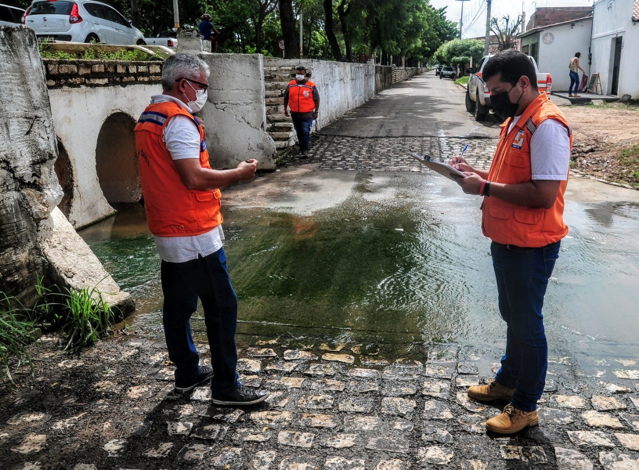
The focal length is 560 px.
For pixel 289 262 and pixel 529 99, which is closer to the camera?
pixel 529 99

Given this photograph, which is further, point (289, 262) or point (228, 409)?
point (289, 262)

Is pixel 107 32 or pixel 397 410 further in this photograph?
pixel 107 32

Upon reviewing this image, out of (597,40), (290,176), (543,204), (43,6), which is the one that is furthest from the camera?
(597,40)

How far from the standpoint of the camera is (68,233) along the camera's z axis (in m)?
4.67

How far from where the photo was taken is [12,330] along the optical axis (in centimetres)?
381

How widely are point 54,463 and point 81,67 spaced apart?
5.45m

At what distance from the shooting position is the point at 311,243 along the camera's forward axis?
6156 millimetres

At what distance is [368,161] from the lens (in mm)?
10875

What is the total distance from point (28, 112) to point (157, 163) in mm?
2001

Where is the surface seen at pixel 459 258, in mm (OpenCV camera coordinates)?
(1402, 231, 5570)

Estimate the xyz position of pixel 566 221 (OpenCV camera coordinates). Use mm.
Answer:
(2998, -170, 6770)

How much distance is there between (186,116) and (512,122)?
169 cm

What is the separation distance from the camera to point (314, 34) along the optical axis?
49.0 m

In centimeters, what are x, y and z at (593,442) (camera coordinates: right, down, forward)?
(138, 105, 281)

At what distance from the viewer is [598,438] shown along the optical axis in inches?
112

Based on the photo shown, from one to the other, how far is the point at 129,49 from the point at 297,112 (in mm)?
3623

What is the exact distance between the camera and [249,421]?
3.07m

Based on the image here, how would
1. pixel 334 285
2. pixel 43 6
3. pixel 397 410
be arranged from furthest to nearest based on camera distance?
1. pixel 43 6
2. pixel 334 285
3. pixel 397 410

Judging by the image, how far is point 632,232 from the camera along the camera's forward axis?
6.25 meters

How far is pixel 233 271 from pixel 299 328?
1.41 metres

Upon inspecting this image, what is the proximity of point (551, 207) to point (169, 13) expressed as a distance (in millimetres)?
32605

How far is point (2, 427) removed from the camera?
3008 mm
